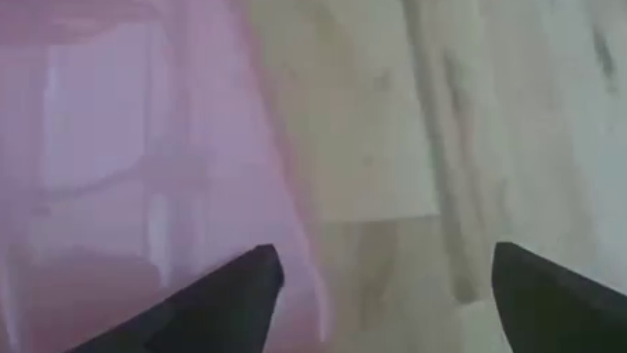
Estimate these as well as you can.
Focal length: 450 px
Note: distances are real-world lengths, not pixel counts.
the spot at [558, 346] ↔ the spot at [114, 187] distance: 97 mm
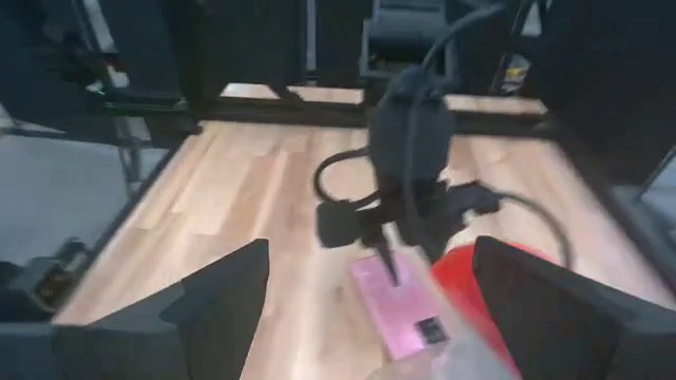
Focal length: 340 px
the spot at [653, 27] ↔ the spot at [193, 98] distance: 1586 mm
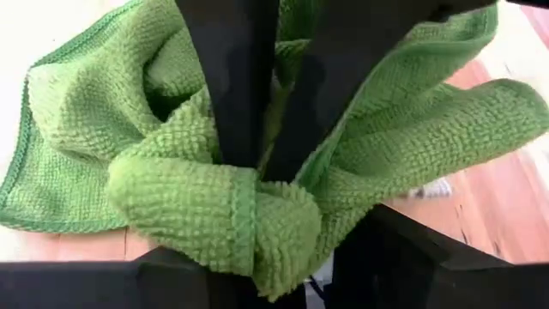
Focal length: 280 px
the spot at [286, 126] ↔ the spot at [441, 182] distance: 81 mm
